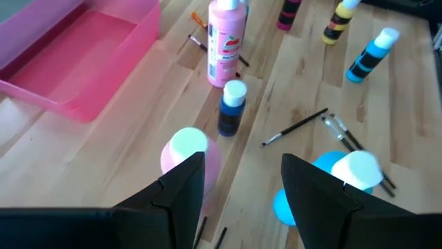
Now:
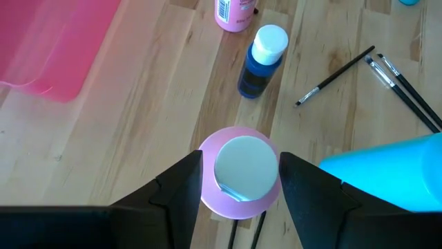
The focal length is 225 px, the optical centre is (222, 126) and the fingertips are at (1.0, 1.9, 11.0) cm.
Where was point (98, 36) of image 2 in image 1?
[119, 80]
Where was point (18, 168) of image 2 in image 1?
[33, 168]
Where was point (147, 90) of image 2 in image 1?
[147, 122]
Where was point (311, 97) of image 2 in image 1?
[274, 140]
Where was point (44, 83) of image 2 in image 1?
[74, 104]
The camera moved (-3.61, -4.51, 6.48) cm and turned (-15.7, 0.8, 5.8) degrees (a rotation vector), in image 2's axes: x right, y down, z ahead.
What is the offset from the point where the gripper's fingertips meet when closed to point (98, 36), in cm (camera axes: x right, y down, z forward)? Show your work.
Match in image 1: (119, 80)
Lens distortion: small, but the shift is too small to rely on once the turn is undone
Depth by eye ~ 27.2 cm
Right of the camera ~ -15.2 cm
Down from the camera ~ -11.1 cm
Offset = (right, down, depth) - fingertips = (-15.2, -11.1, 27.2) - (1.0, 1.9, 11.0) = (-16.2, -13.0, 16.2) cm
Is that point where the fingertips would close? no
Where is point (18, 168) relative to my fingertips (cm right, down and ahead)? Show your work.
Match in image 1: (33, 168)
Lens distortion: small
Corrected for the turn = (33, 168) rotated by (15.7, -0.8, -5.8) degrees = (34, 125)
Disparity in y = 125 - 168 = -43 px
Pixels from centre = 125 - 126 = -1 px
Depth = (focal length * move down - pixels from centre * move ahead) / disparity = (225 * (-4.51) - (-1) * 6.48) / (-43) = (-1014.75 - (-6.48)) / (-43) = -1008.27 / (-43) = 23.4 cm
Right of the camera ~ -21.5 cm
Down from the camera ~ 4.4 cm
Offset = (right, down, depth) - fingertips = (-21.5, 4.4, 23.4) - (1.0, 1.9, 11.0) = (-22.5, 2.5, 12.4) cm
Is that point where the fingertips would close? no
